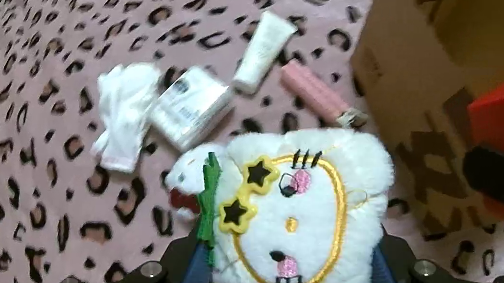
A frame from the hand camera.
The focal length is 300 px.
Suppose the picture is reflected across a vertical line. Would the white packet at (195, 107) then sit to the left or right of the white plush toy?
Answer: right
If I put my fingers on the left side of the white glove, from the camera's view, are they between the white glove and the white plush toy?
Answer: no
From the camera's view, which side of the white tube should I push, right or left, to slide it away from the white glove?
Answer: left
